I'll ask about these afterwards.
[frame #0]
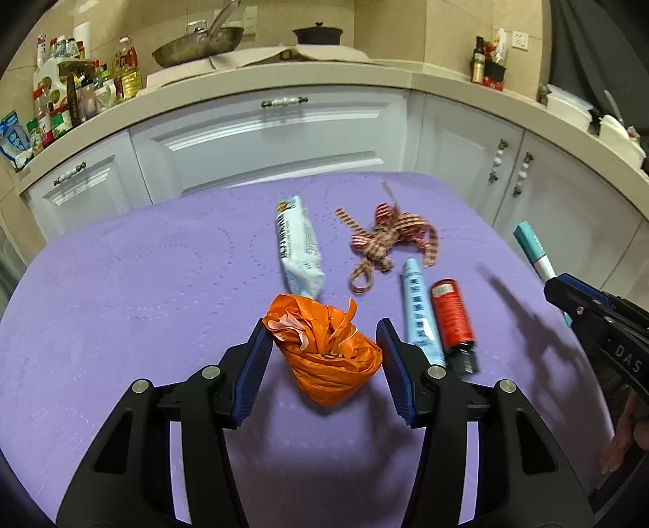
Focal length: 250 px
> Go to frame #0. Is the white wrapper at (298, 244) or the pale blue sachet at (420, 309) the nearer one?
the pale blue sachet
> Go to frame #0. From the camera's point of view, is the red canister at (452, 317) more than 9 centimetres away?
yes
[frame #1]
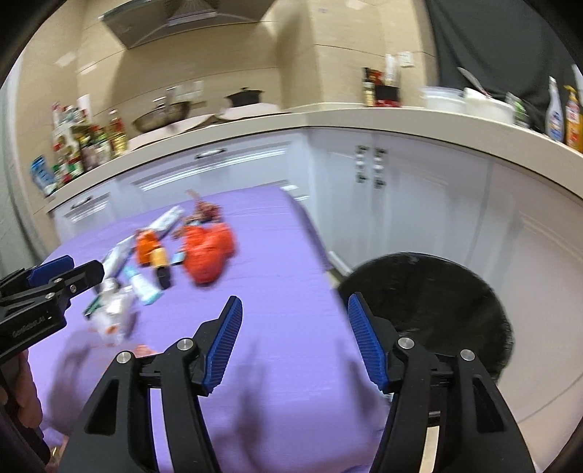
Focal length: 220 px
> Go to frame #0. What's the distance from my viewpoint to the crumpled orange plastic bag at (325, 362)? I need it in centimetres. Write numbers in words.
ten centimetres
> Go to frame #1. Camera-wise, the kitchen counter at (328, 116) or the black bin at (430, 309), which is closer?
the black bin
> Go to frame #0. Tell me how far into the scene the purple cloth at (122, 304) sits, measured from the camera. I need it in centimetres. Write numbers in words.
eighteen centimetres
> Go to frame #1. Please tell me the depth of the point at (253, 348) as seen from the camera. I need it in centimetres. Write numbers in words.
sixteen centimetres
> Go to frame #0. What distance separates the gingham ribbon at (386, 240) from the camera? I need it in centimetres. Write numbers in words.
twenty-one centimetres
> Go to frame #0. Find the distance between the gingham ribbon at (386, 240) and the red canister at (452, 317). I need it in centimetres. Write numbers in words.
nine centimetres
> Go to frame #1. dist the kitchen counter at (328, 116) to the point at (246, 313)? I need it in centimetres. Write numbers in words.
seventy-two centimetres
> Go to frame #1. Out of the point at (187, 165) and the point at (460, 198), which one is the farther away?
the point at (187, 165)
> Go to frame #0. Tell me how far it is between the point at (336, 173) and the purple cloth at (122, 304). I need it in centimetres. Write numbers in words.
thirty-two centimetres
